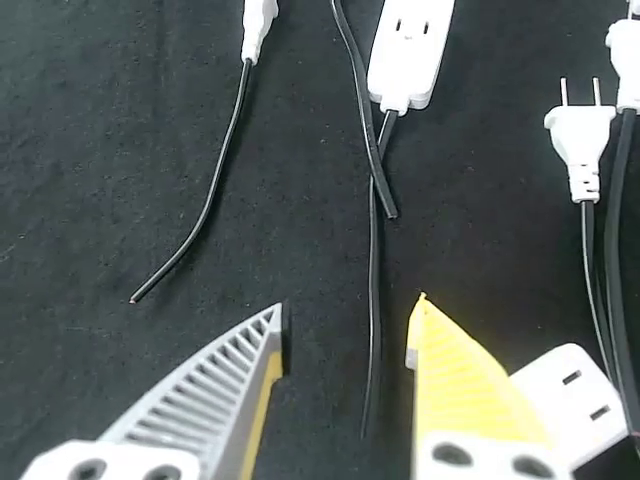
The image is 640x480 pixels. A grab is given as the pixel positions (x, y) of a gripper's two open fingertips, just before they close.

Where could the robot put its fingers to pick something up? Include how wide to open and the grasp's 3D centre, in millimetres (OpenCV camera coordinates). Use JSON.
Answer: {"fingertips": [[131, 258], [198, 294]], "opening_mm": 36, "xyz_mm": [-62, 18, 195]}

